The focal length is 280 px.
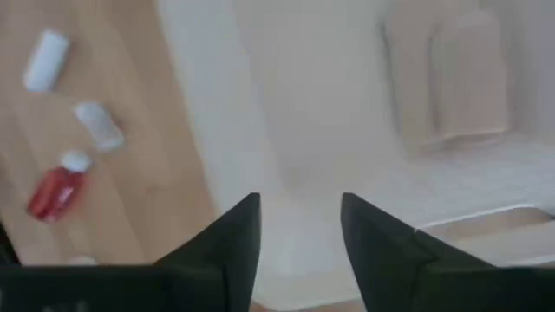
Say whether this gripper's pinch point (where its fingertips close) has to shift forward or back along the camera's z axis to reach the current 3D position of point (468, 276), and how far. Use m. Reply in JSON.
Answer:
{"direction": "back", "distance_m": 0.065}

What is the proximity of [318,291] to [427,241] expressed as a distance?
13.85 inches

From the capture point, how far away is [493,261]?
355mm

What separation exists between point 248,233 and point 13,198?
49.9 centimetres

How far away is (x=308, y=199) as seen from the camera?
0.366 m

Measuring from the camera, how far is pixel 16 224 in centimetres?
40.9

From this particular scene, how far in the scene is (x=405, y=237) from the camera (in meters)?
0.067

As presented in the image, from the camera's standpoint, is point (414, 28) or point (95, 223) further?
point (95, 223)

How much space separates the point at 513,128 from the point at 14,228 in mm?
651

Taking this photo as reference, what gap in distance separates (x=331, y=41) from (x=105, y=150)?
328mm

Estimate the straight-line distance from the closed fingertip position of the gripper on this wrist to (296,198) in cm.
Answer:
26.1

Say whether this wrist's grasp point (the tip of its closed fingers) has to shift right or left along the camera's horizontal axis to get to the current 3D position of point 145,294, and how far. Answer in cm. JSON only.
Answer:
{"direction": "left", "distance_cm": 2.7}

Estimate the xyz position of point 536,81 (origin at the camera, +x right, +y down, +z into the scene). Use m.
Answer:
(0.243, -0.070, 0.262)

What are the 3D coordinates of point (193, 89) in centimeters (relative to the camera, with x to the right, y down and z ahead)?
(-10.6, -8.5, 35.9)

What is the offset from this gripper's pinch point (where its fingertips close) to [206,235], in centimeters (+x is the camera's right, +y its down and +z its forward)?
(-2.7, 0.0, -4.2)

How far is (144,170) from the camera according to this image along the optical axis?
38.0 centimetres

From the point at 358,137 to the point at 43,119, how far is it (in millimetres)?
422

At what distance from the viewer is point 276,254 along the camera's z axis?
1.243 ft

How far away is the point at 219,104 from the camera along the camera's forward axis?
1.179 feet

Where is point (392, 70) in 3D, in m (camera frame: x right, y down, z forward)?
(0.135, -0.100, 0.327)

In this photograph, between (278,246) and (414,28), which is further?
(278,246)

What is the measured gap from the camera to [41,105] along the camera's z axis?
0.380 m

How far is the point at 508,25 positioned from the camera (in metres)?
0.256

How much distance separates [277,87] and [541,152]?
0.303 metres
